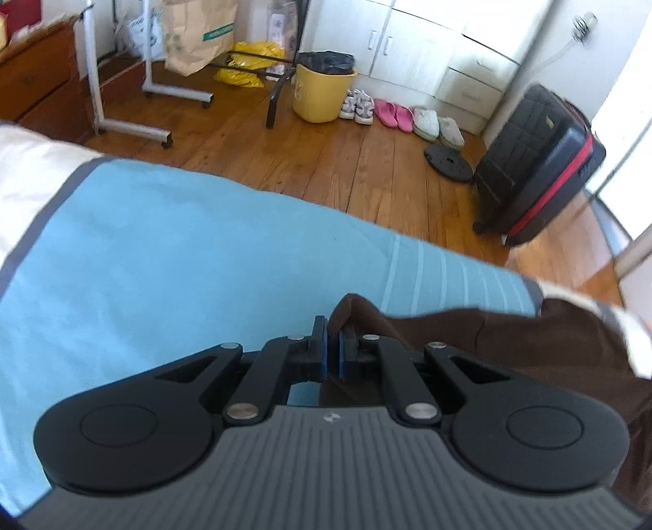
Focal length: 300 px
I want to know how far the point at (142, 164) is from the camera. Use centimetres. 26.1 cm
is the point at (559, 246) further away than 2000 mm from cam no
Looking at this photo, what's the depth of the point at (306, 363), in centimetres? 9.1 cm
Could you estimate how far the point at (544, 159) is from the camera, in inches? 27.0 in
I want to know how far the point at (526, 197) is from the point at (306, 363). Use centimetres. 95.6 cm
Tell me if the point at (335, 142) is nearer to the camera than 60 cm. no
